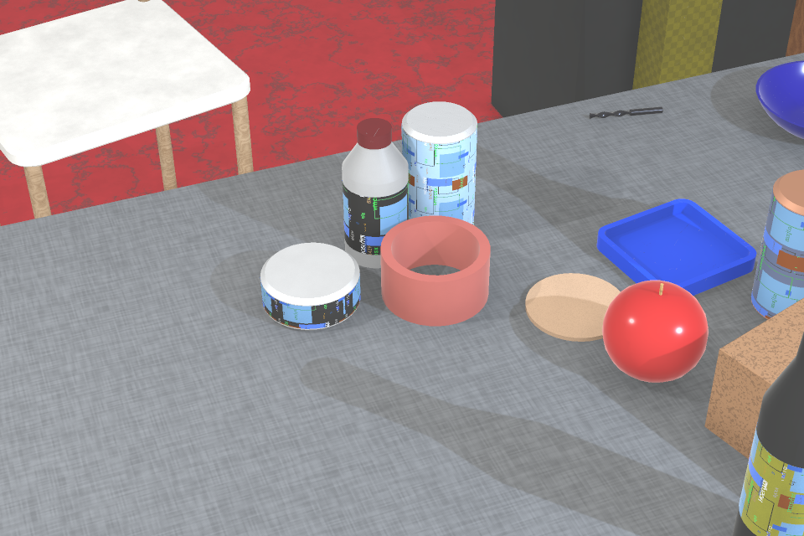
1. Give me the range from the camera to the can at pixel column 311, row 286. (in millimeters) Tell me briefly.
About 1112mm from the camera.
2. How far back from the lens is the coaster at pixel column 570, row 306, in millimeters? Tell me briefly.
Looks like 1138mm.
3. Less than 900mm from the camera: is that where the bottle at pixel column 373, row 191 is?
no
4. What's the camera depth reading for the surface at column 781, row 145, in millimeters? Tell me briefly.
Roughly 1343mm from the viewpoint.
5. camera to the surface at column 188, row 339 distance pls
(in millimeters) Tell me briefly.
Roughly 1112mm.
